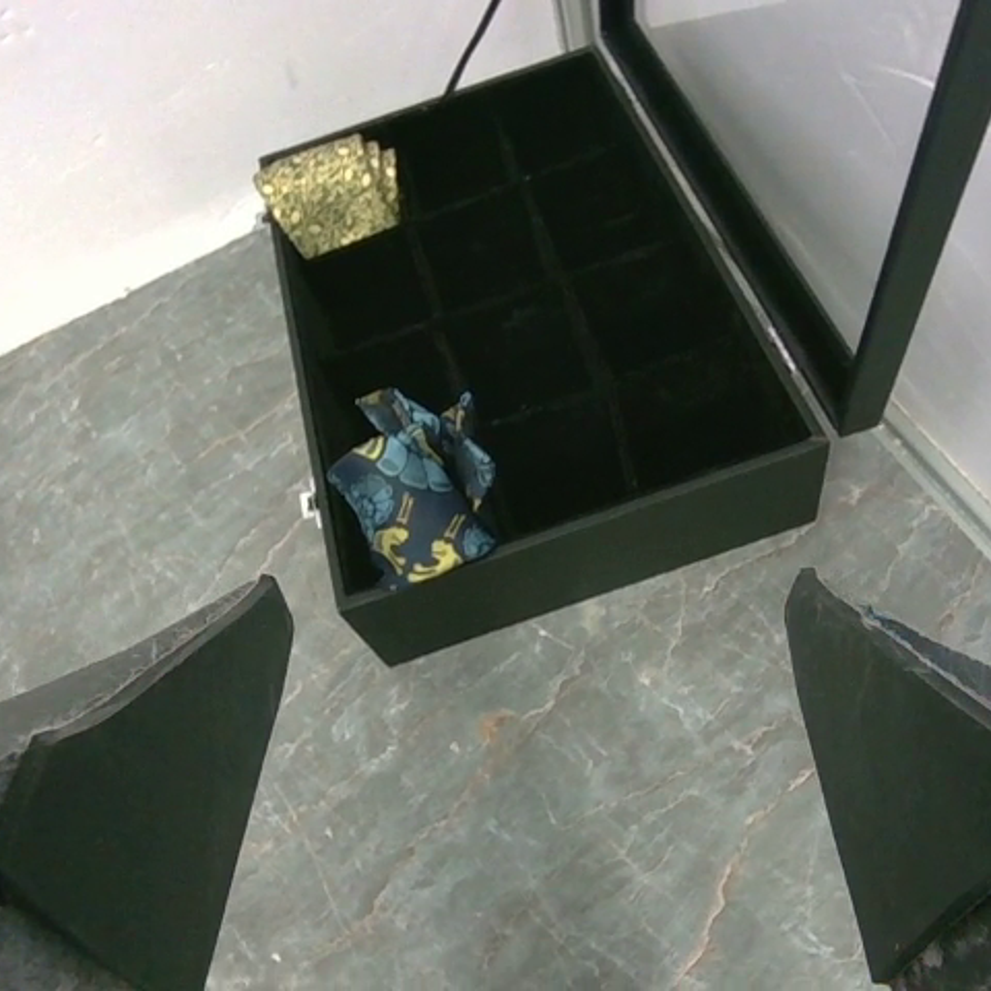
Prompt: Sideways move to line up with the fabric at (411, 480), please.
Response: Left: 5.7 cm

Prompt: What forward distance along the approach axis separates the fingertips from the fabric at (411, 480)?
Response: Approx. 17.6 cm

